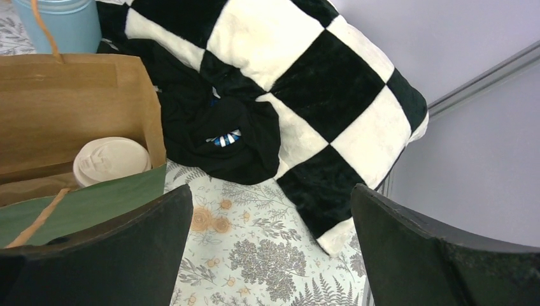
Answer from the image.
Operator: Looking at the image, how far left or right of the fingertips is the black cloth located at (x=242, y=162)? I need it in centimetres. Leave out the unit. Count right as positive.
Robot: -5.3
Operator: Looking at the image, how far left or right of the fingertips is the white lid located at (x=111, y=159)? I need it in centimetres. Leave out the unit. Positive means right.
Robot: -20.5
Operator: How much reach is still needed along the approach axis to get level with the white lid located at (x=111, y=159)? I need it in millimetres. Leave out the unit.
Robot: 140
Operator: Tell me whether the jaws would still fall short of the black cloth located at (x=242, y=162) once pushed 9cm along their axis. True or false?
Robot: true
